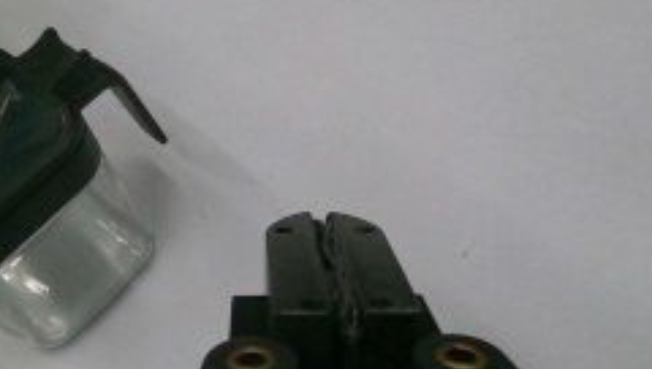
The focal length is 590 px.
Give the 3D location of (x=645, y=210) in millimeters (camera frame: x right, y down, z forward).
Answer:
(131, 11, 256)

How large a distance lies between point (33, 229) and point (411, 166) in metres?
0.16

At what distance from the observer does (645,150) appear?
27.2 centimetres

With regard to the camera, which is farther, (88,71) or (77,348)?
(77,348)

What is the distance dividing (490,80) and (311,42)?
0.09 meters

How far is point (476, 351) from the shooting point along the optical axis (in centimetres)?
7.3

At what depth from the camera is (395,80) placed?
30.1 cm

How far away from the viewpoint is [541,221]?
0.26 m

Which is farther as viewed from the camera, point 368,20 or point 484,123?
point 368,20

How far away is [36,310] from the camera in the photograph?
21.3cm

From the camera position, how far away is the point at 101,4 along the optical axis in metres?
0.35

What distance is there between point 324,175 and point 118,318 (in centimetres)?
11.1

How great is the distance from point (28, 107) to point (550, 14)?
255 millimetres

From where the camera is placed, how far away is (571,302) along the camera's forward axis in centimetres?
23.6

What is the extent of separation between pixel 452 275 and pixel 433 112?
8.4cm

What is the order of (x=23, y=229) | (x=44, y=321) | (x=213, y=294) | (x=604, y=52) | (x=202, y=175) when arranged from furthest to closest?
(x=604, y=52) > (x=202, y=175) > (x=213, y=294) > (x=44, y=321) > (x=23, y=229)

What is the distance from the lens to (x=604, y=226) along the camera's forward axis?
0.25 metres

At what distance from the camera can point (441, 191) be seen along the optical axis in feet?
0.87

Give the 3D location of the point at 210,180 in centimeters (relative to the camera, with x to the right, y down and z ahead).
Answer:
(-5.5, -0.2, 27.5)

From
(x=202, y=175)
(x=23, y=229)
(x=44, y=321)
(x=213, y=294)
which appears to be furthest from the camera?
(x=202, y=175)

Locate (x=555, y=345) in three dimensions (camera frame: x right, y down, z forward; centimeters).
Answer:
(8.5, 6.1, 22.7)

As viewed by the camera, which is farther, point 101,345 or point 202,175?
point 202,175

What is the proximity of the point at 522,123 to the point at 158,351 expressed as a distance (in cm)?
19.1
